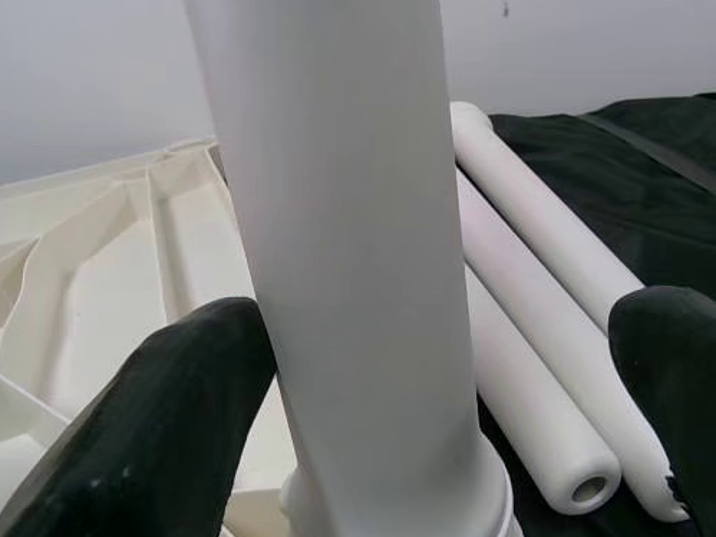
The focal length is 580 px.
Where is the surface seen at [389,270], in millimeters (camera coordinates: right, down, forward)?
(5, 0, 85)

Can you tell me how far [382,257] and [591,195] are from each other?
0.36m

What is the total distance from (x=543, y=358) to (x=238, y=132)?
0.18m

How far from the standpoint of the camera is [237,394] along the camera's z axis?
0.08m

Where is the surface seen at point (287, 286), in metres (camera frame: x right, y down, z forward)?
(-0.010, 0.003, 0.087)

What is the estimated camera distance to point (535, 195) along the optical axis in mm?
323

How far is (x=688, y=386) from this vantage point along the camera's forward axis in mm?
75

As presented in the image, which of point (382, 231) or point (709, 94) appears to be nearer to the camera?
point (382, 231)

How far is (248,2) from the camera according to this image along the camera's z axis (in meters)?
0.07

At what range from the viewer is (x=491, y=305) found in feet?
0.84

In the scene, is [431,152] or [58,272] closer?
[431,152]

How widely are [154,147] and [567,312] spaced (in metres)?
0.43

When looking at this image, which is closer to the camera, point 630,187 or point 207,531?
point 207,531

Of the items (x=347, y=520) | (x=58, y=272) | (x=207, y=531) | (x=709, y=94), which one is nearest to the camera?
(x=207, y=531)

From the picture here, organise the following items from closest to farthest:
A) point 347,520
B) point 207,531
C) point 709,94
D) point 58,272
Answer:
point 207,531 < point 347,520 < point 58,272 < point 709,94

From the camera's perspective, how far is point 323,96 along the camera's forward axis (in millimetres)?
74

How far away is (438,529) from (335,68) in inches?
2.98

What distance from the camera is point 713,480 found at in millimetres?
69

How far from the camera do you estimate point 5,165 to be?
0.57m

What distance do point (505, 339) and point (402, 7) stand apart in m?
0.18

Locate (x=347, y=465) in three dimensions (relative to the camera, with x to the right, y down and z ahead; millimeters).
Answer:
(-2, 32, 97)

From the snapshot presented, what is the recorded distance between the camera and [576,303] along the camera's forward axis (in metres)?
0.24
